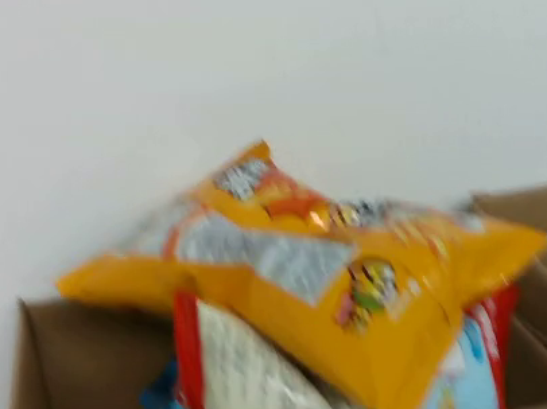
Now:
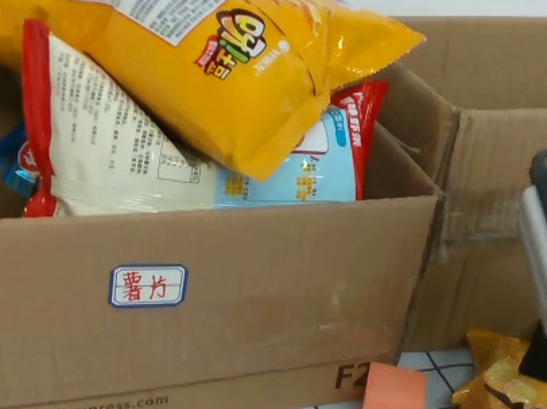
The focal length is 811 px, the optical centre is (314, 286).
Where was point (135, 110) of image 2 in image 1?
[280, 361]
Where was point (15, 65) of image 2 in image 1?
[167, 318]
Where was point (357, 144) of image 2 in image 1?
[495, 356]
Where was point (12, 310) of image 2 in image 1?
out of view
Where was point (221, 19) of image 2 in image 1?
[352, 271]
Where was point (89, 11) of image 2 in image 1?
[232, 273]
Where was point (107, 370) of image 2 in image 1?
out of view
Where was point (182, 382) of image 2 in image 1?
out of view
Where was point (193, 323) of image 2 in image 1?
out of view
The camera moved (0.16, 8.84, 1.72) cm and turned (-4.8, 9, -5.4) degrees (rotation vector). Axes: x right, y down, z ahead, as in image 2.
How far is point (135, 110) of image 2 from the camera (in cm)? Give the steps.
Same point in image 1: (280, 361)
Lens distortion: small
Without the rotation = (280, 361) rotated by (4.8, -9, 5.4) degrees = (147, 284)
Shift in y = 284 - 110 = 174 px
Pixels from centre = 284 - 286 = -2 px
Depth = (focal length * move down - pixels from centre * move ahead) / shift = (811 * 8.84 - (-2) * 1.72) / 174 = (7169.24 - (-3.44)) / 174 = 7172.68 / 174 = 41.2 cm
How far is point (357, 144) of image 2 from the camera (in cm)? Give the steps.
Same point in image 1: (495, 356)
Lens distortion: small
Without the rotation = (495, 356) rotated by (4.8, -9, 5.4) degrees = (360, 297)
Shift in y = 297 - 144 = 153 px
Pixels from centre = 297 - 286 = 11 px
Depth = (focal length * move down - pixels from centre * move ahead) / shift = (811 * 8.84 - 11 * 1.72) / 153 = (7169.24 - 18.92) / 153 = 7150.32 / 153 = 46.7 cm
